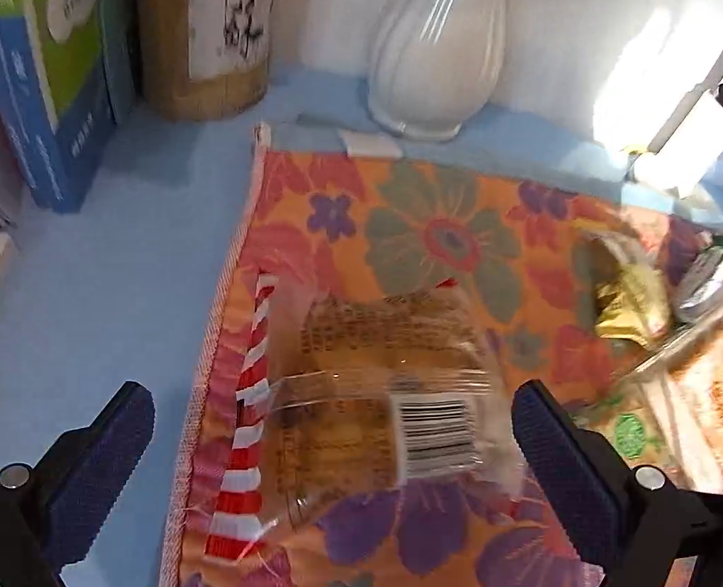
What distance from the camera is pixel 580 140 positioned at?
365 mm

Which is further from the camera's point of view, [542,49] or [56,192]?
[542,49]

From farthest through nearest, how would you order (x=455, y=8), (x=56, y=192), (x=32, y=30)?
(x=455, y=8), (x=56, y=192), (x=32, y=30)

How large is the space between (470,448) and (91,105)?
0.816ft

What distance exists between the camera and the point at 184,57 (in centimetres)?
22.0

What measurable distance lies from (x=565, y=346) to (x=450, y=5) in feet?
0.67

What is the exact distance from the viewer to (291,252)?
209 mm

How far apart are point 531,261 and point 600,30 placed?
0.739 ft

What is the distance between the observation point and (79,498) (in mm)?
65

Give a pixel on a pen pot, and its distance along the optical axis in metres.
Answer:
(208,30), 0.208 metres

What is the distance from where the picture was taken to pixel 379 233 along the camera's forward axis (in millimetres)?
227

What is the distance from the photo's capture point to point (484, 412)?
134mm

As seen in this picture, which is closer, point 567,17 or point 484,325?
point 484,325

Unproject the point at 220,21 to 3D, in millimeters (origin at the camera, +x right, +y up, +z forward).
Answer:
(-79, 156, 208)

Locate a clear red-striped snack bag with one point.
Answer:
(364, 412)

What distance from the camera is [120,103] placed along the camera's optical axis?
0.23 m

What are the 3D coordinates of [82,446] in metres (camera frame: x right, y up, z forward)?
(-0.056, -0.033, 0.073)

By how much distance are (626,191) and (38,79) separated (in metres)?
0.38

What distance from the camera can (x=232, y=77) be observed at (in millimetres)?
245
